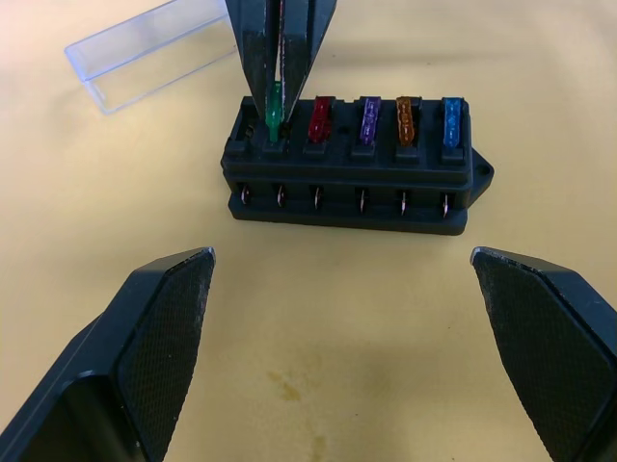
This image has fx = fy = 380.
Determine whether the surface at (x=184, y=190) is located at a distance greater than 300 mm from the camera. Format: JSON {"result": false}
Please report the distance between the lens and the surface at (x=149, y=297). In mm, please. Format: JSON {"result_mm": 67}
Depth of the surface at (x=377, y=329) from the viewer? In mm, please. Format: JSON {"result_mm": 131}
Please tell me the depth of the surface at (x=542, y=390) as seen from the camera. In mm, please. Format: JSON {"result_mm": 73}
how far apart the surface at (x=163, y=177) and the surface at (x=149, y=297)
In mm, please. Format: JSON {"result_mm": 123}
